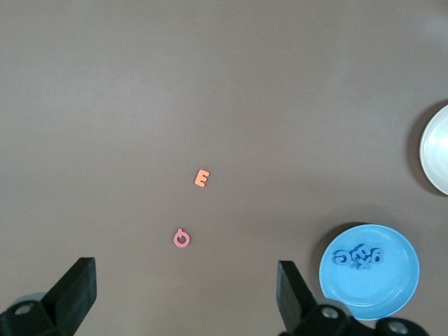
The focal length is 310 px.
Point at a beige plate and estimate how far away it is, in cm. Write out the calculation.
Position in the image: (442, 151)
Edges: (439, 110), (439, 190)
Size in the image = 190 - 110 = 80 px
Physical size ≈ 15.4 cm
Distance = focal length * physical size / size in the image = 310 * 15.4 / 80 = 59.7 cm
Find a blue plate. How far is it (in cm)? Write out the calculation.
Position in the image: (379, 299)
Edges: (329, 242), (411, 298)
Size in the image = sqrt((411 - 329)^2 + (298 - 242)^2) = 99 px
Physical size ≈ 20.0 cm
Distance = focal length * physical size / size in the image = 310 * 20.0 / 99 = 62.6 cm
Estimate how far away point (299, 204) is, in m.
0.628
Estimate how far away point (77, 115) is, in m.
0.625
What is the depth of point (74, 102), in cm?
62.3
